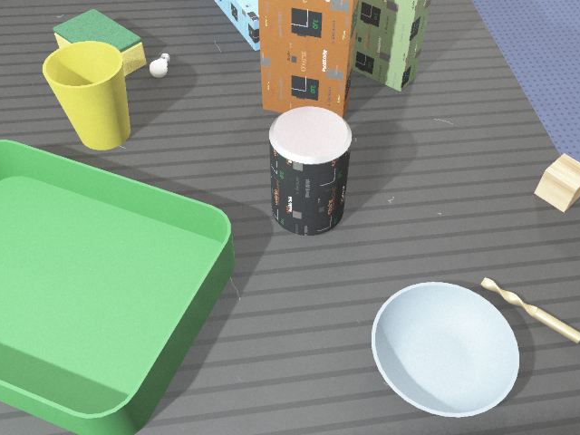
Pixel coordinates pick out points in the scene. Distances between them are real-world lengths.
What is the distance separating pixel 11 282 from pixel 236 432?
0.831 ft

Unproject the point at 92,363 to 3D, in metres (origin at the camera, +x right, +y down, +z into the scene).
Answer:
(-0.163, 0.122, 0.499)

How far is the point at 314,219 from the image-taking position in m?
0.56

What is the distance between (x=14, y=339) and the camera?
0.51 metres

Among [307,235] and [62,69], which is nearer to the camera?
[307,235]

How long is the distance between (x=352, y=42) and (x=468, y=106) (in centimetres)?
18.4

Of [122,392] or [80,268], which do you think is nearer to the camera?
[122,392]

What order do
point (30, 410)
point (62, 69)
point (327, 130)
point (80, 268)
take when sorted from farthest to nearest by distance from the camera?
point (62, 69) → point (80, 268) → point (327, 130) → point (30, 410)

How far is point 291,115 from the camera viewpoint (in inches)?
21.10

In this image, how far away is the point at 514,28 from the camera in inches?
79.57

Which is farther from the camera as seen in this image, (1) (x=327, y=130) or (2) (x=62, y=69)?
(2) (x=62, y=69)

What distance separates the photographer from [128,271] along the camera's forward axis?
0.56 m

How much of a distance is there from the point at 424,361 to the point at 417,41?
1.268ft

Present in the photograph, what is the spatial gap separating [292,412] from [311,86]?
1.172 ft

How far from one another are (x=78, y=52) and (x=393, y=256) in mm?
392

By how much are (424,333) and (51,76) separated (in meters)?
0.45

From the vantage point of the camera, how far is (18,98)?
2.355ft

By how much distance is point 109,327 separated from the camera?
20.50 inches

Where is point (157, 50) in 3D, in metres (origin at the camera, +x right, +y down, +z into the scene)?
(-0.173, -0.218, 0.781)

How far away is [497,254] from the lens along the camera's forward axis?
573 millimetres

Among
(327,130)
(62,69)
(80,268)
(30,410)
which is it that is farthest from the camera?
(62,69)

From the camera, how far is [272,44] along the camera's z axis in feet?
2.08

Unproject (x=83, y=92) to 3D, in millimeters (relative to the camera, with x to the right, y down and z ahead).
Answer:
(-201, -122, 589)
